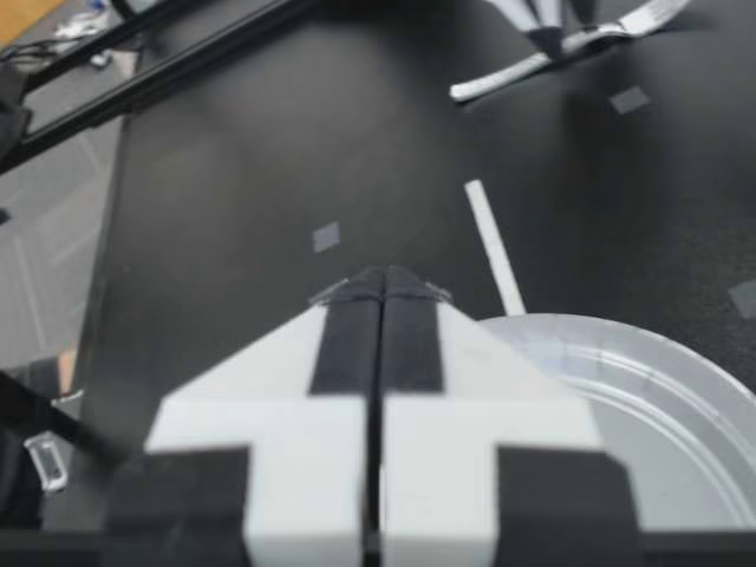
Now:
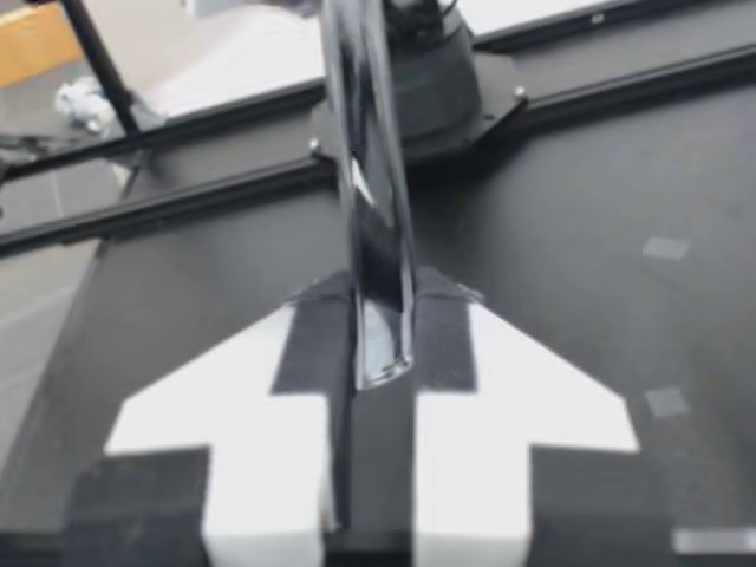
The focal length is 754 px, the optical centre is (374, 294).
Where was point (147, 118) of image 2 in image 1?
[140, 1]
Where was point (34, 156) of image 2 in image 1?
[48, 61]
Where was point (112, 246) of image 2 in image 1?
[135, 119]
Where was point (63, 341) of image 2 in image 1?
[111, 198]
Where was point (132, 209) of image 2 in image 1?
[146, 78]
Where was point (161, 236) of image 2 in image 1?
[175, 97]
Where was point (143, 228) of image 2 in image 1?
[158, 95]
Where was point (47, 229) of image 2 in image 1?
[75, 115]
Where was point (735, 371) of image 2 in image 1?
[687, 63]
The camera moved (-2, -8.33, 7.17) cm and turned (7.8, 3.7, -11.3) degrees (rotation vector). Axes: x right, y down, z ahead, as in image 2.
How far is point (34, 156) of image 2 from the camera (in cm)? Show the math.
Same point in image 1: (48, 61)
Lens distortion: small
With the camera's turn undone = (48, 61) rotated by (-7.8, -3.7, 11.3) degrees = (45, 101)
Parallax in y = 101 - 156 = -55 px
Pixels from centre = 101 - 294 = -193 px
Depth = (focal length * move down - pixels from centre * move ahead) / parallax = (754 * (-8.33) - (-193) * 7.17) / (-55) = (-6280.82 - (-1383.81)) / (-55) = -4897.01 / (-55) = 89.0 cm
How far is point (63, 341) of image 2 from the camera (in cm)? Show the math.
Same point in image 1: (111, 198)
Lens distortion: small
With the camera's turn undone = (111, 198) rotated by (-7.8, -3.7, 11.3) degrees = (73, 245)
Parallax in y = 245 - 341 = -96 px
Pixels from centre = 245 - 294 = -49 px
Depth = (focal length * move down - pixels from centre * move ahead) / parallax = (754 * (-8.33) - (-49) * 7.17) / (-96) = (-6280.82 - (-351.33)) / (-96) = -5929.49 / (-96) = 61.8 cm
